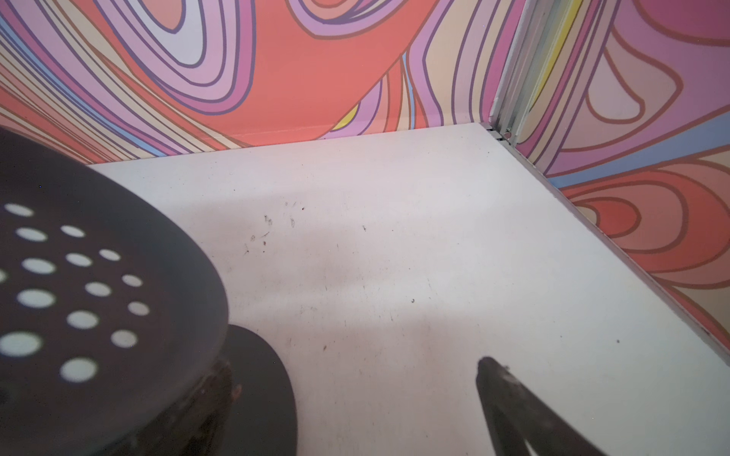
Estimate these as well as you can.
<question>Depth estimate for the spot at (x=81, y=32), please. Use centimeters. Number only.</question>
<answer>31.3</answer>
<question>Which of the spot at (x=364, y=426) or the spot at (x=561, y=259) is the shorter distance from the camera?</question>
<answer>spot at (x=364, y=426)</answer>
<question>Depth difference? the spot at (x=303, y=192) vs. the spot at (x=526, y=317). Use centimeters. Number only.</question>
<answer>11.6</answer>
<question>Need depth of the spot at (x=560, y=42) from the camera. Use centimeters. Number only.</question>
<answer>32.6</answer>
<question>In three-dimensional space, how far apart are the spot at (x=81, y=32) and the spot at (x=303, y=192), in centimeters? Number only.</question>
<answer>33.2</answer>
